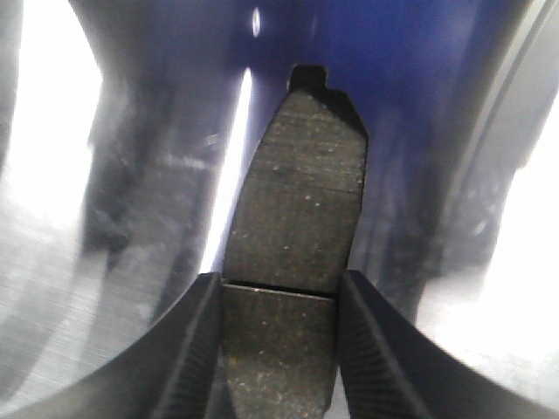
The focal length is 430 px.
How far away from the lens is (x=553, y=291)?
271 mm

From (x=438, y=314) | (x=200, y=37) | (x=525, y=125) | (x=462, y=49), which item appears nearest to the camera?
(x=438, y=314)

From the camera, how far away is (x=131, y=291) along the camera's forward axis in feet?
0.972

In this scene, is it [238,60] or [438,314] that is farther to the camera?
[238,60]

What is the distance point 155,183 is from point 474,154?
0.228 meters

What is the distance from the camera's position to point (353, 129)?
0.391 feet

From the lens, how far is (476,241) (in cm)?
28.5

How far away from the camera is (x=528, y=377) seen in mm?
261

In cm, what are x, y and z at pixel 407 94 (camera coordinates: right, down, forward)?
(9.5, -7.5, 32.1)

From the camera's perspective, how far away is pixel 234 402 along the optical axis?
12.7cm

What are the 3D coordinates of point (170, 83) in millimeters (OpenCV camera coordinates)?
(-85, -89, 342)

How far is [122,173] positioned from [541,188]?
294 millimetres

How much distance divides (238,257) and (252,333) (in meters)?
0.021

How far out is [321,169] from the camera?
0.390ft

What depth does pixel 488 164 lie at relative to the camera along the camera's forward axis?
299mm

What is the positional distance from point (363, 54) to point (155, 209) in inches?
7.73

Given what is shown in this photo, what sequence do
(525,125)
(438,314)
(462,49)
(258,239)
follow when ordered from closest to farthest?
1. (258,239)
2. (438,314)
3. (525,125)
4. (462,49)

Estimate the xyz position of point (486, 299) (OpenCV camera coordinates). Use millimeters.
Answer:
(131, 66, 275)

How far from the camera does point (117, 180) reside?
0.321m

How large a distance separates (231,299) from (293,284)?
1.8 centimetres

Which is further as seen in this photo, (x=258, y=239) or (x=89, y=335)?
(x=89, y=335)

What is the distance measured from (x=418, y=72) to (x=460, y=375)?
0.291m
